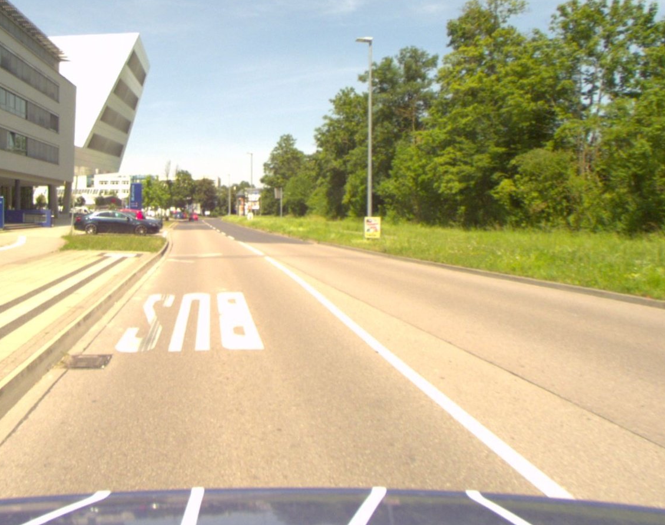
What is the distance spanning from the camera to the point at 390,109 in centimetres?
5273

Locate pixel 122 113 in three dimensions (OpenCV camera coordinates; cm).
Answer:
(-3001, -2116, 7071)

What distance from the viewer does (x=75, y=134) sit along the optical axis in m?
55.0

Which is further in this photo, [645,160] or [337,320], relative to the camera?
[645,160]

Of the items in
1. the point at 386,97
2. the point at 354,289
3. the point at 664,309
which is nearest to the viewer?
the point at 664,309

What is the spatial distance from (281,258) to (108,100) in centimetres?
5697

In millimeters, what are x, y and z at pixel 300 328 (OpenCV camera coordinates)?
(-540, 928, 7843)

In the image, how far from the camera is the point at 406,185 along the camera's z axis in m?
47.4

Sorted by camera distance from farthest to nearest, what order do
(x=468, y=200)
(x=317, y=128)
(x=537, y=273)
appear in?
(x=317, y=128) > (x=468, y=200) > (x=537, y=273)

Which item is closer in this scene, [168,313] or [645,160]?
[168,313]

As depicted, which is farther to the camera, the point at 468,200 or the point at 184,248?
the point at 468,200

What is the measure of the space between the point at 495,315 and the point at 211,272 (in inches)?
293

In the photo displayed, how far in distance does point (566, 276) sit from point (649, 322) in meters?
3.54

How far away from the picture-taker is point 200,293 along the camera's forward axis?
33.9 ft

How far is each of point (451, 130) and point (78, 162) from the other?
47.7 metres

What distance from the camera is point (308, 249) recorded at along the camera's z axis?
75.5ft

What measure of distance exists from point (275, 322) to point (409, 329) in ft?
6.16

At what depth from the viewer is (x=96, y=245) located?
18233 millimetres

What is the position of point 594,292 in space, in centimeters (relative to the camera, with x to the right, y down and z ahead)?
(475, 51, 1196)

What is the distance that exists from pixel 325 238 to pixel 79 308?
20.1 metres

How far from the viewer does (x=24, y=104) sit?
41021 millimetres

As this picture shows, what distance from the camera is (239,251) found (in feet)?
69.0

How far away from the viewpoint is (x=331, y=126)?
65.6 m
